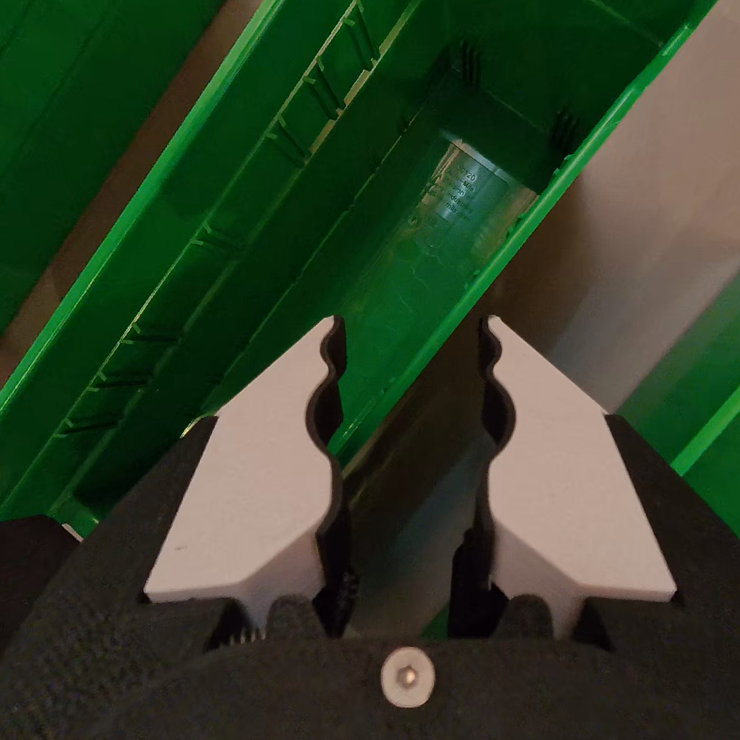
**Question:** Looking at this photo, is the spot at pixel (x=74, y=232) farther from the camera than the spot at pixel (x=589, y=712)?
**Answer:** yes

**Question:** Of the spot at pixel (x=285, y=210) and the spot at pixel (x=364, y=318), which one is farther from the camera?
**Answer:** the spot at pixel (x=364, y=318)

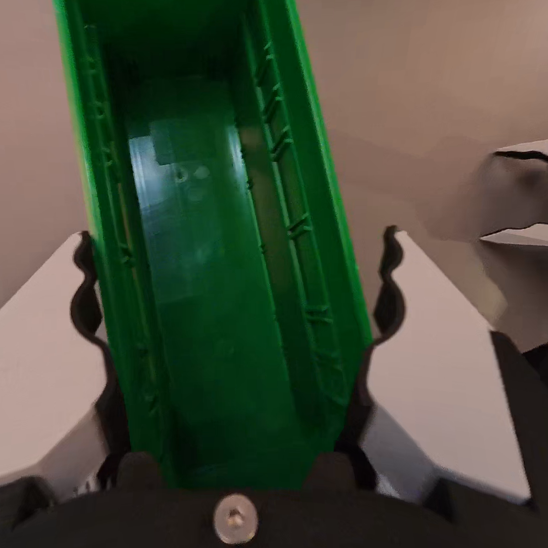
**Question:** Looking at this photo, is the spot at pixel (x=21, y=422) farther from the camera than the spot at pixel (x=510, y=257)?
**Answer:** no

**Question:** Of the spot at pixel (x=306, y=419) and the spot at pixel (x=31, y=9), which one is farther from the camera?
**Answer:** the spot at pixel (x=31, y=9)

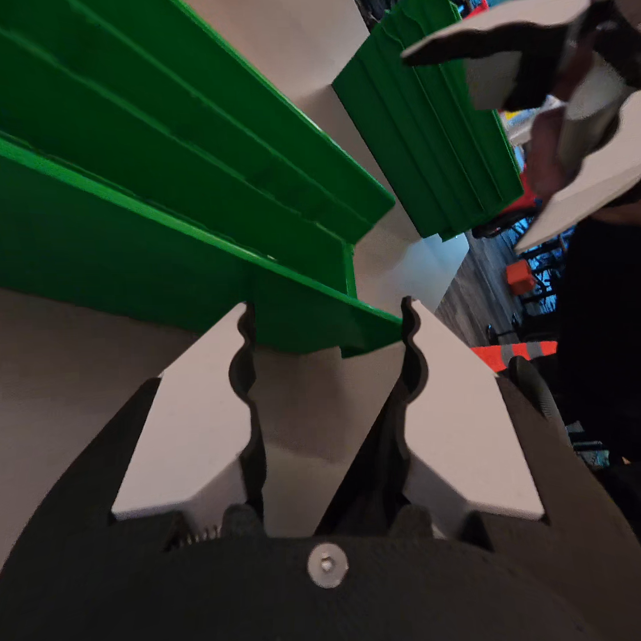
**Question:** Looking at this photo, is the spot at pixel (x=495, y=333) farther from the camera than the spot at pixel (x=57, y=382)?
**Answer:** yes

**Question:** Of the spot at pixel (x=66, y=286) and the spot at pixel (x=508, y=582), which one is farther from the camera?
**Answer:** the spot at pixel (x=66, y=286)

